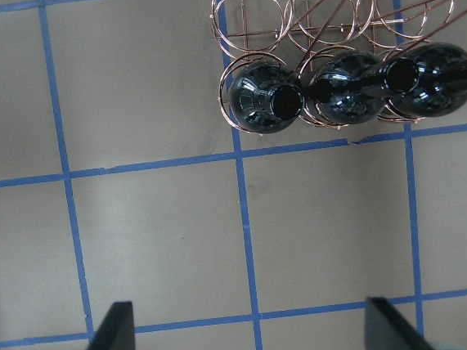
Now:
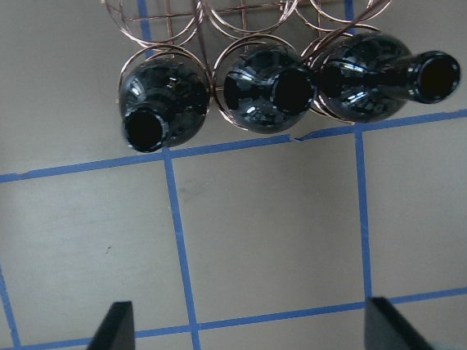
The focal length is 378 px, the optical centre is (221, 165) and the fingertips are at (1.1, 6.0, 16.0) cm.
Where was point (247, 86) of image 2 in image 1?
[339, 83]
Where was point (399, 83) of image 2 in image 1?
out of view
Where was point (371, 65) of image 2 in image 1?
[443, 66]
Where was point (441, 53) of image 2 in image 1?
out of view
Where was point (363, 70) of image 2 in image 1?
[436, 71]
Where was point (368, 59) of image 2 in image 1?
[438, 62]
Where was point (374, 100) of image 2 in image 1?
[441, 97]
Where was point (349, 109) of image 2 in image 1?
[419, 104]
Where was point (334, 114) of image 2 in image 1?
[400, 112]
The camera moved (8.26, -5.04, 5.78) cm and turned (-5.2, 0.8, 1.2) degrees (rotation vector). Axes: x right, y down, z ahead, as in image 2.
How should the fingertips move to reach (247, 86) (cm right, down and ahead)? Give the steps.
Match in image 1: (339, 83)
Lens distortion: small
Corrected for the turn = (339, 83) rotated by (5.2, -0.8, -1.2) degrees = (334, 44)
Shift in x = 334 - 247 = 87 px
Pixels from centre = 334 - 221 = 113 px
Depth = (focal length * move right - pixels from centre * move ahead) / shift = (378 * 8.26 - 113 * 5.78) / 87 = (3122.28 - 653.14) / 87 = 2469.14 / 87 = 28.4 cm
Right of the camera = (x - centre x) * depth / focal length = (247 - 221) * 28.4 / 378 = 2.0 cm
Down from the camera = (y - centre y) * depth / focal length = (86 - 165) * 28.4 / 378 = -5.9 cm
From the fingertips = (right, down, depth) - fingertips = (2.0, -5.9, 28.4) - (1.1, 6.0, 16.0) = (0.9, -11.9, 12.4) cm
Is that point where the fingertips would close? no
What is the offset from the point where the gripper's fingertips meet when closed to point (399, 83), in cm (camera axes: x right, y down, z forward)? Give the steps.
Match in image 1: out of view, so can't triangulate
Estimated depth ~ 22.7 cm
Right of the camera = (x - centre x) * depth / focal length = (399 - 221) * 22.7 / 378 = 10.7 cm
Down from the camera = (y - centre y) * depth / focal length = (83 - 165) * 22.7 / 378 = -4.9 cm
From the fingertips = (right, down, depth) - fingertips = (10.7, -4.9, 22.7) - (1.1, 6.0, 16.0) = (9.6, -10.9, 6.7) cm
Is that point where the fingertips would close? no
